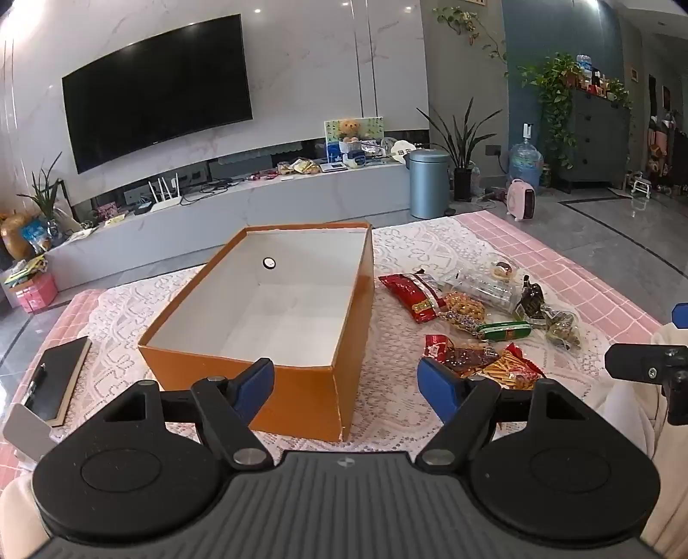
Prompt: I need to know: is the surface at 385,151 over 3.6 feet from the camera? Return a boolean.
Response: True

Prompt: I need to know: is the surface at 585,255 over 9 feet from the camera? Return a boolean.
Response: False

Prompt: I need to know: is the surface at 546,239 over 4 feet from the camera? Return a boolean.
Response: True

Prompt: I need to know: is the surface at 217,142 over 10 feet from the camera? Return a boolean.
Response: False

